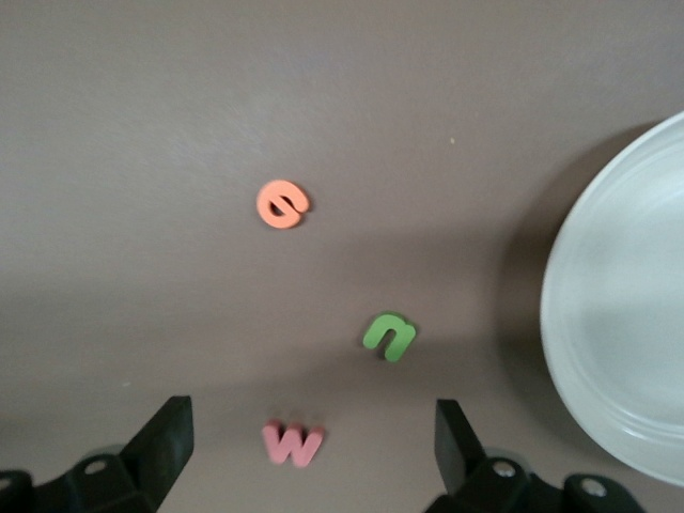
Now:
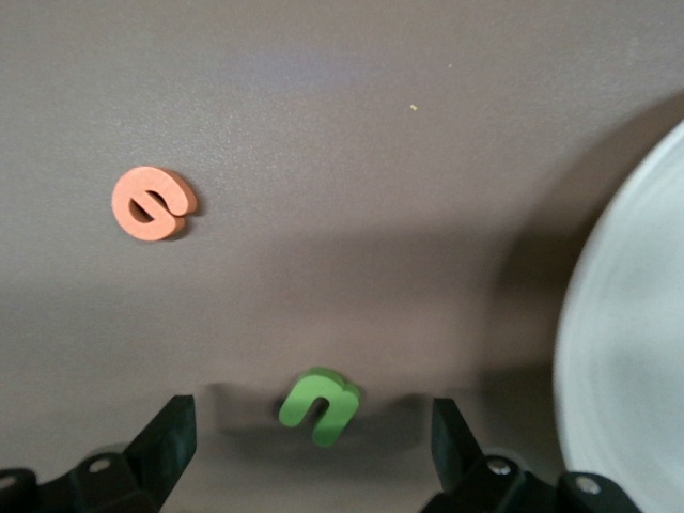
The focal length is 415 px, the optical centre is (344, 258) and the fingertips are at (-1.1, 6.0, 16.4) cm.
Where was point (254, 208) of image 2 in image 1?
[347, 208]
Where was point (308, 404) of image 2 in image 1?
[382, 333]
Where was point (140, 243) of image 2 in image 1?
[272, 229]
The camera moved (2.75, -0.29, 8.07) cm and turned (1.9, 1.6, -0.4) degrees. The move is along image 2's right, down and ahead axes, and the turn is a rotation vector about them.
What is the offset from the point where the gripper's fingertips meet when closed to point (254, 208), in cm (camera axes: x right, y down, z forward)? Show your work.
Match in image 1: (347, 208)
Lens distortion: small
Without the rotation = (347, 208) rotated by (-1.9, -1.6, 0.4) degrees = (336, 222)
Parallax in x = 336 - 254 = 82 px
Pixels from centre = 336 - 344 = -8 px
Depth = (focal length * move right - pixels from centre * move ahead) / parallax = (415 * 2.75 - (-8) * 8.07) / 82 = (1141.25 - (-64.56)) / 82 = 1205.81 / 82 = 14.7 cm
Right of the camera = (x - centre x) * depth / focal length = (254 - 344) * 14.7 / 415 = -3.2 cm
Down from the camera = (y - centre y) * depth / focal length = (208 - 258) * 14.7 / 415 = -1.8 cm
From the fingertips = (right, down, depth) - fingertips = (-3.2, -1.8, 14.7) - (-1.1, 6.0, 16.4) = (-2.1, -7.8, -1.7) cm
Between the fingers? no
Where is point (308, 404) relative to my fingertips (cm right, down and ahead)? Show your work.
Match in image 1: (382, 333)
Lens distortion: small
Without the rotation = (382, 333) rotated by (-1.9, -1.6, 0.4) degrees = (370, 347)
Parallax in x = 370 - 308 = 62 px
Pixels from centre = 370 - 344 = 26 px
Depth = (focal length * move right - pixels from centre * move ahead) / parallax = (415 * 2.75 - 26 * 8.07) / 62 = (1141.25 - 209.82) / 62 = 931.43 / 62 = 15.0 cm
Right of the camera = (x - centre x) * depth / focal length = (308 - 344) * 15.0 / 415 = -1.3 cm
Down from the camera = (y - centre y) * depth / focal length = (404 - 258) * 15.0 / 415 = 5.3 cm
From the fingertips = (right, down, depth) - fingertips = (-1.3, 5.3, 15.0) - (-1.1, 6.0, 16.4) = (-0.2, -0.7, -1.4) cm
Between the fingers? yes
